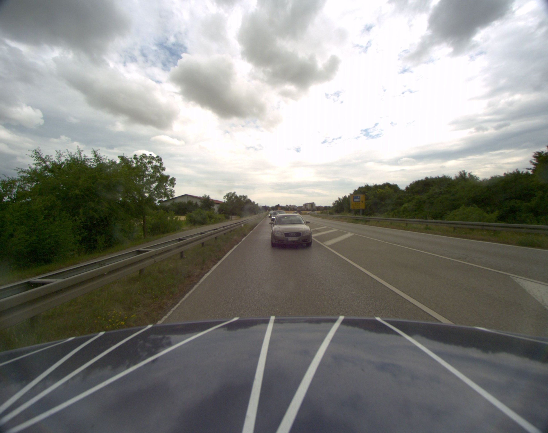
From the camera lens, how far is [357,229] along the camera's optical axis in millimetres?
17040

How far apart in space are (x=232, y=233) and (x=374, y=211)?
31.3 metres

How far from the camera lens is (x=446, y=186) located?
26.7m

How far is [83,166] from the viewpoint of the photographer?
9.77 m

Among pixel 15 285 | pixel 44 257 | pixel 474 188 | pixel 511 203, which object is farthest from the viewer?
pixel 474 188

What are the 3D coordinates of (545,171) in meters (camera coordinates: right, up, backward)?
(19.03, 3.16, -14.34)

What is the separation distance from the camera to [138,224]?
1399cm

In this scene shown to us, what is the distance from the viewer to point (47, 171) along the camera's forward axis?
877 centimetres

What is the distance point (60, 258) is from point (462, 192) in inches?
1203

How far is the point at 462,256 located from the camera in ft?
22.3

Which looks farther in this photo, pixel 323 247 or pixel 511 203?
pixel 511 203

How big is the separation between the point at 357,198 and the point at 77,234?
28035 millimetres

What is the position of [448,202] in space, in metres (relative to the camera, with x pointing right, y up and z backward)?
(19.17, 1.51, -22.46)

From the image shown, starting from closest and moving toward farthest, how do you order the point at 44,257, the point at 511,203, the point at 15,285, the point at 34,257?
the point at 15,285
the point at 34,257
the point at 44,257
the point at 511,203

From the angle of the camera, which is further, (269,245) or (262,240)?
(262,240)

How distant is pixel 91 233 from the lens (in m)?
9.87

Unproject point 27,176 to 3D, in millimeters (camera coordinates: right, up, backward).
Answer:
(-11438, 1849, -9412)

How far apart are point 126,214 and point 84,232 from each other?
2.14 meters

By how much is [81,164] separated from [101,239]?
3.64 metres

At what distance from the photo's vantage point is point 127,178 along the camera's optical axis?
968 cm

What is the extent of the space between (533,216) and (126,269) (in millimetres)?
26765

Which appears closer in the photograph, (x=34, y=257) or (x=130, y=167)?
(x=34, y=257)

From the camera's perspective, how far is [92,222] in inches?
355
